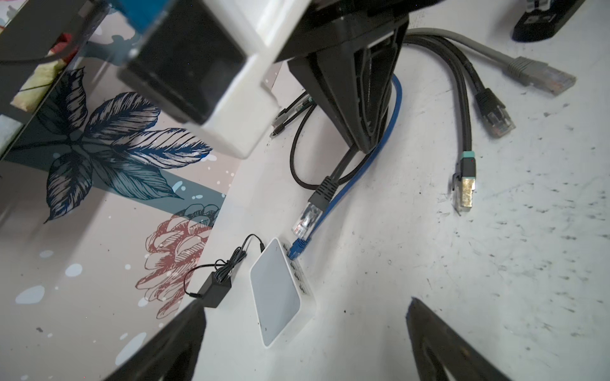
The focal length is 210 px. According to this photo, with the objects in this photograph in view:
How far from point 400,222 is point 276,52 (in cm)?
17.4

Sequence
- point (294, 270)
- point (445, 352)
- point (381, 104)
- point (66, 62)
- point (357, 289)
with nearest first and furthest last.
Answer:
point (445, 352), point (381, 104), point (357, 289), point (294, 270), point (66, 62)

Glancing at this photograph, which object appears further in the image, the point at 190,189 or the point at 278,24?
the point at 190,189

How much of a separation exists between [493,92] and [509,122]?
0.043 metres

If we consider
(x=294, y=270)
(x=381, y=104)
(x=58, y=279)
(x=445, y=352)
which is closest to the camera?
(x=445, y=352)

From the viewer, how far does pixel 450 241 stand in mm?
165

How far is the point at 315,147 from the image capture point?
0.349 meters

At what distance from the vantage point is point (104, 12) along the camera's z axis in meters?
0.341

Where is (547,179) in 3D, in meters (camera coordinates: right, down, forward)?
(0.160, -0.004, 0.140)

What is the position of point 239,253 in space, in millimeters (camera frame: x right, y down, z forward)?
(-106, 105, 353)

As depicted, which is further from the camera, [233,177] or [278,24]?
[233,177]

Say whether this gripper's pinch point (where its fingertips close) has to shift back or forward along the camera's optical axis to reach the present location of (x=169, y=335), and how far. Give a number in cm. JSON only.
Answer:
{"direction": "back", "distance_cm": 2.2}

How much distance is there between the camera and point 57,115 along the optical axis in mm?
406

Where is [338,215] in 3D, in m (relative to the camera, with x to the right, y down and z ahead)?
(0.042, 0.033, 0.256)

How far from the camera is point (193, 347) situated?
8.5cm

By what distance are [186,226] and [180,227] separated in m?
0.015

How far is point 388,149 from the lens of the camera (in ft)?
0.795

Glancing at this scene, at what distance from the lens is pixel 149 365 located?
6.2 cm

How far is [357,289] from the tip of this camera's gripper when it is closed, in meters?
0.128

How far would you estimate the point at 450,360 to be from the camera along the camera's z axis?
6.7 cm

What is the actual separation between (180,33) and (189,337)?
98 millimetres

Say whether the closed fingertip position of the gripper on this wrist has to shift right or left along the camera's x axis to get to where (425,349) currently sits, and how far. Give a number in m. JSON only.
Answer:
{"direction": "right", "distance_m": 0.047}

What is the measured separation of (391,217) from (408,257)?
0.038 m

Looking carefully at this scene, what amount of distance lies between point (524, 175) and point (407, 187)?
0.259 ft

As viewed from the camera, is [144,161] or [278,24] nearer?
[278,24]

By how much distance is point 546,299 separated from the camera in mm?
121

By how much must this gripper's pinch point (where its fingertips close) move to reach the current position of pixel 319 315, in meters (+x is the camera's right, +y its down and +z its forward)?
(0.017, 0.075, 0.127)
